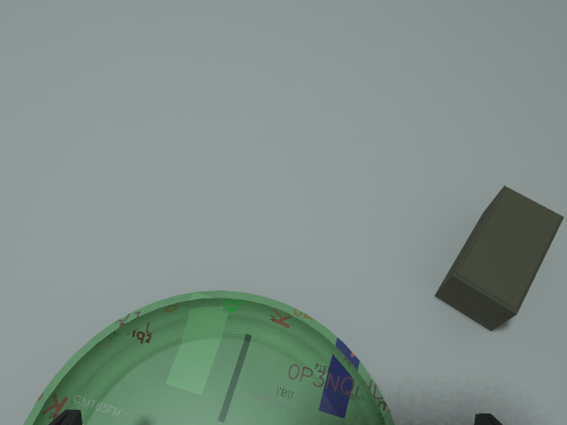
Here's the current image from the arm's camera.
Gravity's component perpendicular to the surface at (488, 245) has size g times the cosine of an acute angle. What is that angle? ~0 deg.
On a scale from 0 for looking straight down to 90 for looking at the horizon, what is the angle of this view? ~29 deg.
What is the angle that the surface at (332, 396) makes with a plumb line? ~65 deg.
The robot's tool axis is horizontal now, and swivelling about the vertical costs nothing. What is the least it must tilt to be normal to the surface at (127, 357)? ~61 deg.
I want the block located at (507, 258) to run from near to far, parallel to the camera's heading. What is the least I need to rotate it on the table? ~35 deg.
